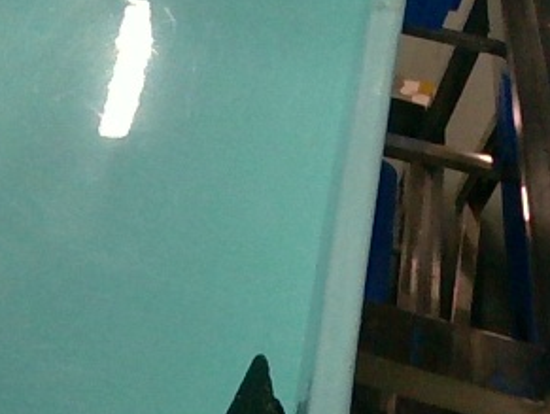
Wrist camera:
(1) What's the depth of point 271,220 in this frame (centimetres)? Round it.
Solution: 19 cm
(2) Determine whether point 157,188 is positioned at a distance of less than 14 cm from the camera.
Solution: no
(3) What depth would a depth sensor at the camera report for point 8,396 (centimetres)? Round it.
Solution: 18 cm
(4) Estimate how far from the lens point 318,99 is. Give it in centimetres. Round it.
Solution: 19 cm
